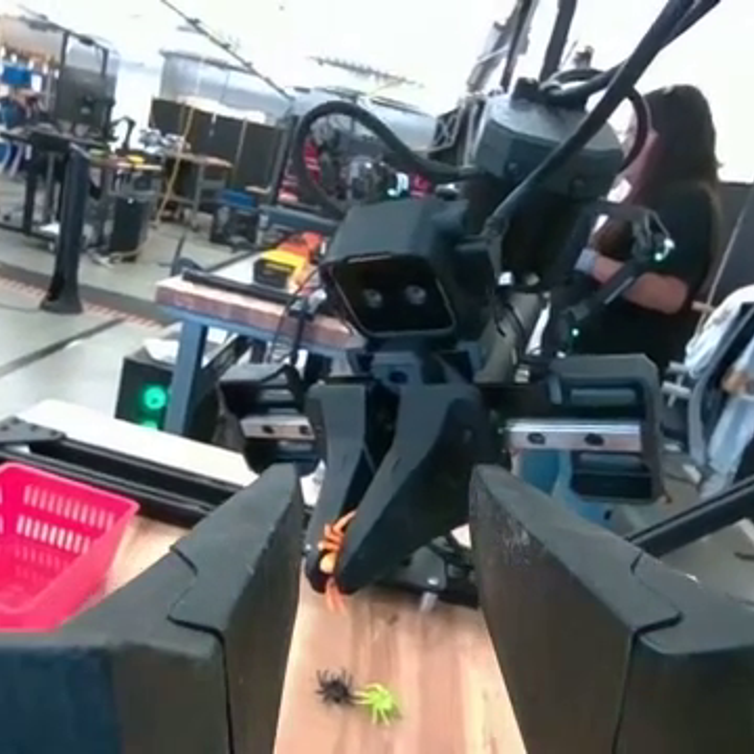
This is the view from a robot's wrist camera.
Looking at the image, how far left or right of the fingertips is the black spider @ (334, 681)? Give it in cm. Answer: 0.9 centimeters left
Current distance from fingertips to the green spider @ (375, 698)? Give it in cm. Answer: 40.1 centimeters
vertical offset of the black spider @ (334, 681) from the tool axis in the end effector's frame? Give it in cm. Answer: 29.5 centimeters down
